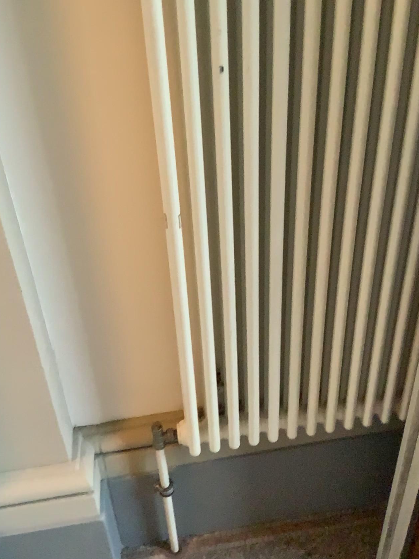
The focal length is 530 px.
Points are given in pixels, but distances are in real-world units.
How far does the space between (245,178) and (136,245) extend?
0.29 m

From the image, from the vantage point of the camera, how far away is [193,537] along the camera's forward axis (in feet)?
4.92

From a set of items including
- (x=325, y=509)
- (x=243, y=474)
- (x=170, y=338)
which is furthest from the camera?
(x=325, y=509)

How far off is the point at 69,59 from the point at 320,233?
0.52 m

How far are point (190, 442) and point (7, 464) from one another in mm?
407

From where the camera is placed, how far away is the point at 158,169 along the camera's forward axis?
3.03 ft

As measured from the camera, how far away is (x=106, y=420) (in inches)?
50.8

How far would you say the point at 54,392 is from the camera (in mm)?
1115

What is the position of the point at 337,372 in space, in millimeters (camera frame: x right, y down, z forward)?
(283, 206, 1172)

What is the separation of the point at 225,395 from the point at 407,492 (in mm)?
448

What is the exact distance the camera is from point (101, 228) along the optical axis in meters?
1.02

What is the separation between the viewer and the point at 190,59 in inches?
31.9

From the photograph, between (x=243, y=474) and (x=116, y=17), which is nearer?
(x=116, y=17)

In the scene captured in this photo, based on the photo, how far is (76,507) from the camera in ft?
4.01

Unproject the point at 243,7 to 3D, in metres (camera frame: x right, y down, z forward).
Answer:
(0.05, -0.40, 0.76)

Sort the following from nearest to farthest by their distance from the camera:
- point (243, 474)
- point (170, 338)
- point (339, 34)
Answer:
1. point (339, 34)
2. point (170, 338)
3. point (243, 474)

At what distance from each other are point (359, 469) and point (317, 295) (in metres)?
0.69

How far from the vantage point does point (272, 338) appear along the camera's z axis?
1.09m

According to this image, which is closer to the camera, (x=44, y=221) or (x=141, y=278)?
(x=44, y=221)

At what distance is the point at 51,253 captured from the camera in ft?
3.40

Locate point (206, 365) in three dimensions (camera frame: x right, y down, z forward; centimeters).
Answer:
(-1, 18, 110)

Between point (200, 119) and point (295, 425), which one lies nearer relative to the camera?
point (200, 119)

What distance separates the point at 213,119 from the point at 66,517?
0.95 meters
